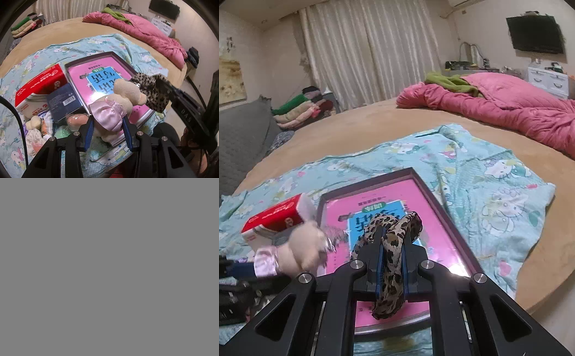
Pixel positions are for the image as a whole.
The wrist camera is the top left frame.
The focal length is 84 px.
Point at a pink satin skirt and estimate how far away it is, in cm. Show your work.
Location: (116, 104)
Opposite edges: (93, 102), (122, 123)
Apparent size = √((122 - 93)² + (123 - 102)²) = 36 px
Real size ≈ 4.7 cm
Distance from the camera = focal length × real size / apparent size = 84 × 4.7 / 36 = 11.0 cm
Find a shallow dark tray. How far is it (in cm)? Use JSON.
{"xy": [122, 63], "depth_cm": 33.6}
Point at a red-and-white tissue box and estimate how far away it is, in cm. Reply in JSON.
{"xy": [39, 87], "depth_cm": 15.1}
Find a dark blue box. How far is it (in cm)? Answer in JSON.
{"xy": [64, 101], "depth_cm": 16.7}
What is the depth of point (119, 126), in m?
0.105
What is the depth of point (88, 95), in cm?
24.8
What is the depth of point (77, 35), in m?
0.474
